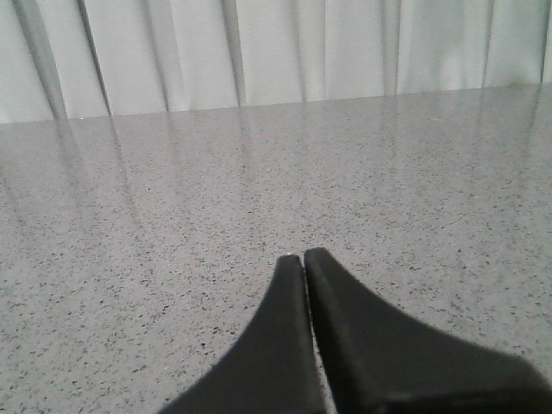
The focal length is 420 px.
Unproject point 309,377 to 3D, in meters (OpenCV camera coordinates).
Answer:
(0.006, 0.025, 0.057)

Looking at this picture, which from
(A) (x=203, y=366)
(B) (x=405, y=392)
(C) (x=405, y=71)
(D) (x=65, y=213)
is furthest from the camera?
(C) (x=405, y=71)

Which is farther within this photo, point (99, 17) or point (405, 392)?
point (99, 17)

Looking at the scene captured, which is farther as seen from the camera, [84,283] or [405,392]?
[84,283]

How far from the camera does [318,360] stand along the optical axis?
6.2 cm

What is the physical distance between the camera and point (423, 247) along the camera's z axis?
0.306 metres

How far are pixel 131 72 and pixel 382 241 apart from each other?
1.914 ft

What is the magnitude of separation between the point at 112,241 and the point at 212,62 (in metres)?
0.450

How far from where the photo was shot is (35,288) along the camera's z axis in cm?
30.1

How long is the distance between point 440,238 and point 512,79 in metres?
0.528

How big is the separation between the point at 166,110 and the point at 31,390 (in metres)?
0.534

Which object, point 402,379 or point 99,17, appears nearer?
point 402,379

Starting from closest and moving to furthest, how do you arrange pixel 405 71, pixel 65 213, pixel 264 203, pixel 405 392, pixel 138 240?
pixel 405 392 < pixel 264 203 < pixel 138 240 < pixel 65 213 < pixel 405 71

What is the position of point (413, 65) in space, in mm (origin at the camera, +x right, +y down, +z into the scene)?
(243, -200, 704)

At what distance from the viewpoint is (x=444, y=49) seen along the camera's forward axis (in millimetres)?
703

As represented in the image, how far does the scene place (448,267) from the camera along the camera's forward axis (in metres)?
0.284

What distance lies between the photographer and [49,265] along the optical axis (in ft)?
1.075

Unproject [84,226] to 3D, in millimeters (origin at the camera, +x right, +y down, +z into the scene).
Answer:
(-162, 35, 384)

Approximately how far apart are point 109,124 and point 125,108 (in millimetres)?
73

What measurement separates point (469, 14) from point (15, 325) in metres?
0.734

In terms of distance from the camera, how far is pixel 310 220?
35.9 centimetres

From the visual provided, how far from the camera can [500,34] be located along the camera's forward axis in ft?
2.229

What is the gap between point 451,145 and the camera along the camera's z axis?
49.8 cm
